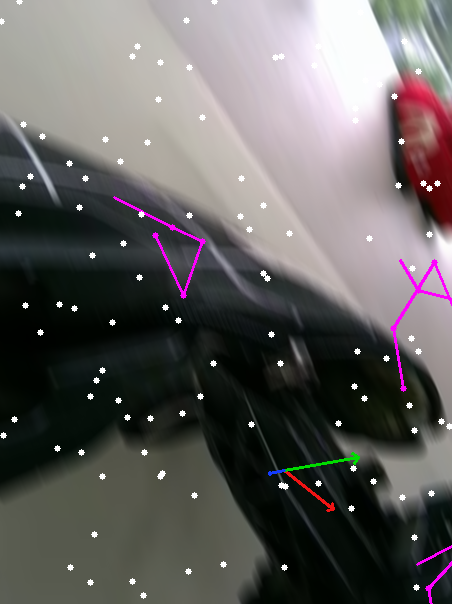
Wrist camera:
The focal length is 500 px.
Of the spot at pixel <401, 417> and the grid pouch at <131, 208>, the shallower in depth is the grid pouch at <131, 208>.
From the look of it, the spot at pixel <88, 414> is 0.065 metres from the camera.
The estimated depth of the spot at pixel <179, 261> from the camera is 0.081 metres.
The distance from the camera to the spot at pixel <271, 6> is 0.330 metres.
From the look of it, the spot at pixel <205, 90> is 0.257 metres from the camera.
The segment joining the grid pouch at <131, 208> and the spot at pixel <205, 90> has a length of 0.166 metres.
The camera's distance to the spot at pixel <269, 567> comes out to 0.154 metres.
